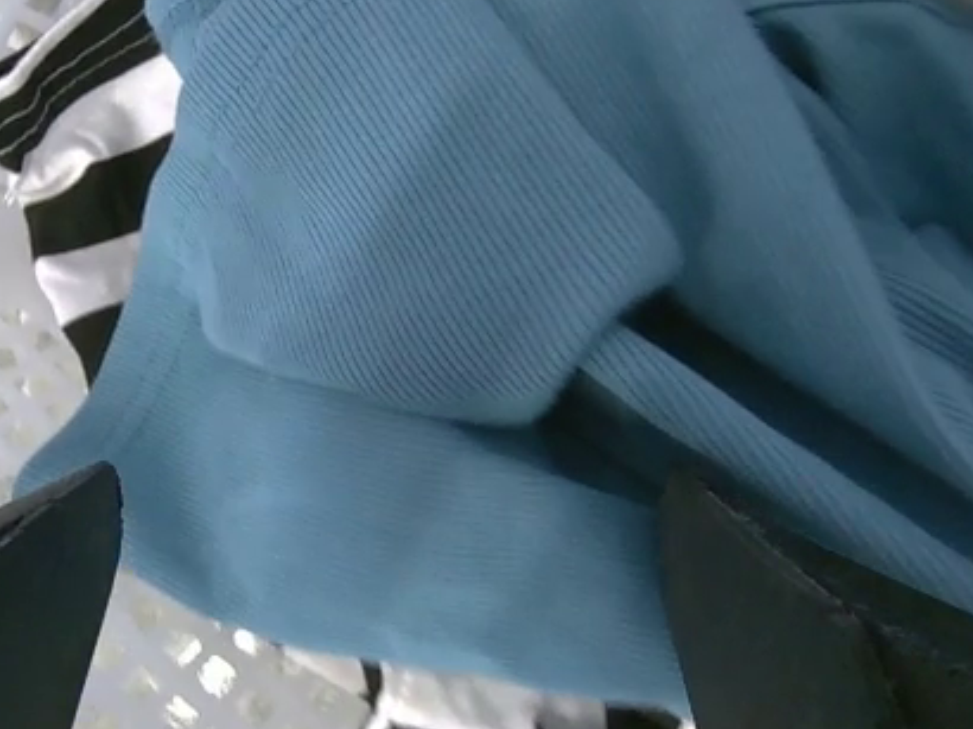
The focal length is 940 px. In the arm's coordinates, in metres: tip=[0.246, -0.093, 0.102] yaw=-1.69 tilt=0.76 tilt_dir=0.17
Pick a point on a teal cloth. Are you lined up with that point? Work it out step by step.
Teal cloth: pixel (523, 96)
Going straight down, the gripper lands at: (395, 481)
Error right in the picture ≈ 0.021 m
Error up in the picture ≈ 0.061 m
Picture right, in the arm's axes = (cos(yaw), sin(yaw)) = (cos(-1.69), sin(-1.69)) = (-0.119, -0.993)
Picture up, in the arm's axes = (-sin(yaw), cos(yaw)) = (0.993, -0.119)
Move = error right · picture right + error up · picture up = 0.021 · (-0.119, -0.993) + 0.061 · (0.993, -0.119) = (0.058, -0.028) m
Target = tip + move = (0.246, -0.093) + (0.058, -0.028) = (0.304, -0.121) m
Length of the move = √(0.058² + (-0.028)²) = 0.064 m
Lined up (within 0.02 m)? 0.064 ≥ 0.02, so no
